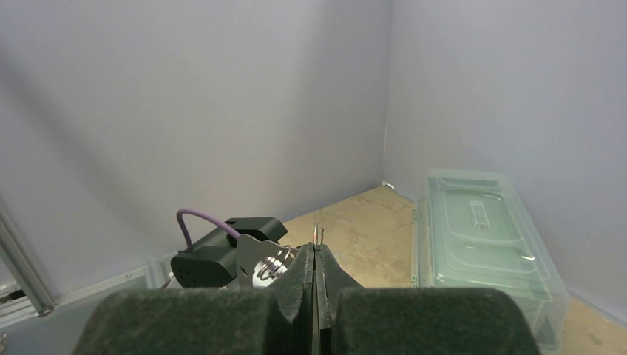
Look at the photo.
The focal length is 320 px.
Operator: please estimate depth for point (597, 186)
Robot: about 63.2 cm
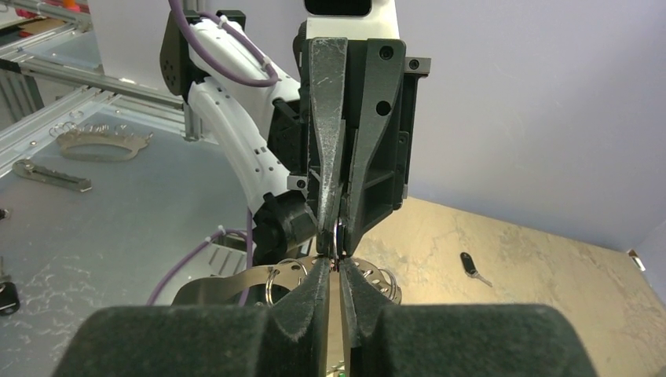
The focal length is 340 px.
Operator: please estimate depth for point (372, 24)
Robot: about 20.2 cm
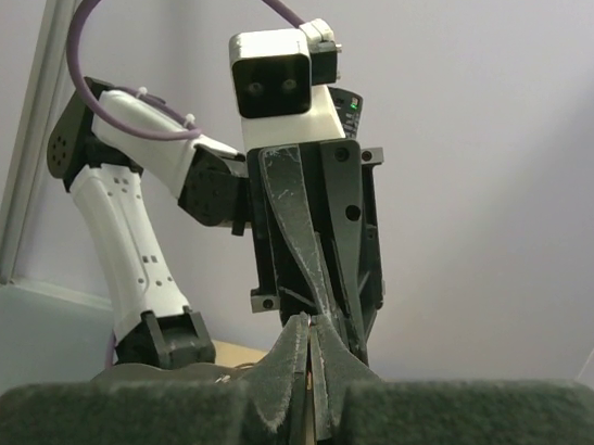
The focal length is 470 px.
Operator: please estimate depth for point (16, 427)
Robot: about 3.3 cm
